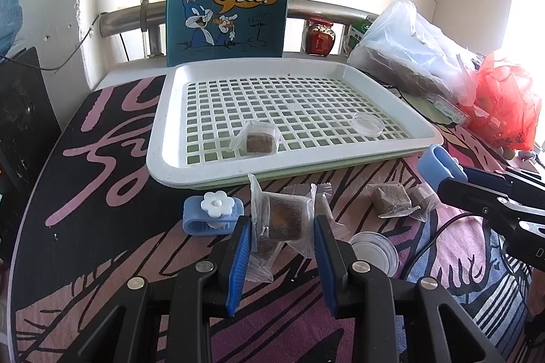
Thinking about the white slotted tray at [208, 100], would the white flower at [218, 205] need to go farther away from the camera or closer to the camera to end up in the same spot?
Farther

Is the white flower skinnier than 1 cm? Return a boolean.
False

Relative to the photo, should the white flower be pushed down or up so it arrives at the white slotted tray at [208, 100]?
Up

